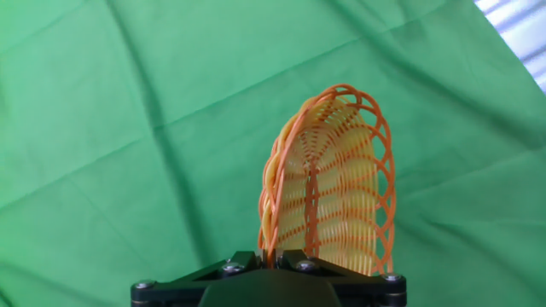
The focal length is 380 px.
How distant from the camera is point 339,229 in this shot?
9.52 inches

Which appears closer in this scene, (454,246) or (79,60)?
(454,246)

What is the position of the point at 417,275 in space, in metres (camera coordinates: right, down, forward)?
(0.156, 0.138, 0.426)

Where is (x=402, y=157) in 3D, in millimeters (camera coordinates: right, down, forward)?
(138, 8, 419)

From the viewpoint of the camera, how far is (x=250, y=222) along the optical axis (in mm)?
455

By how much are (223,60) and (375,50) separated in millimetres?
172

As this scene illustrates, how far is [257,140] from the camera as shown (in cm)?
44.7

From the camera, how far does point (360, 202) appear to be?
24.1cm

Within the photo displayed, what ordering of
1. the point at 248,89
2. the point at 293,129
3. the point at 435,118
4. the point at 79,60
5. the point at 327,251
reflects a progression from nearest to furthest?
the point at 293,129
the point at 327,251
the point at 435,118
the point at 248,89
the point at 79,60

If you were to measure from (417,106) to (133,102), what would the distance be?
330 mm

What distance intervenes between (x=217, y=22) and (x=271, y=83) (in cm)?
9.6

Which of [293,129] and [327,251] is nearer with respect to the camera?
[293,129]

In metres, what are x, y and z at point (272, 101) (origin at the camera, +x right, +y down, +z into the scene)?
(-0.003, -0.056, 0.441)

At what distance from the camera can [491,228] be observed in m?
0.41

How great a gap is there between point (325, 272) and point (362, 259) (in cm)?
10.8

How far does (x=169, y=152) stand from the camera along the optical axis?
0.47 metres

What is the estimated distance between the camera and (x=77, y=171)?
49.2cm

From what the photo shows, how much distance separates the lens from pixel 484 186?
407 mm

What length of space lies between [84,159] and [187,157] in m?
0.14

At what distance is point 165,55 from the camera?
0.46 m

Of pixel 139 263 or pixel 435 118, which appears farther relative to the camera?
pixel 139 263

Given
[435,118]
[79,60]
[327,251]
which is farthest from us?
[79,60]

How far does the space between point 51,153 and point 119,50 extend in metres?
0.16
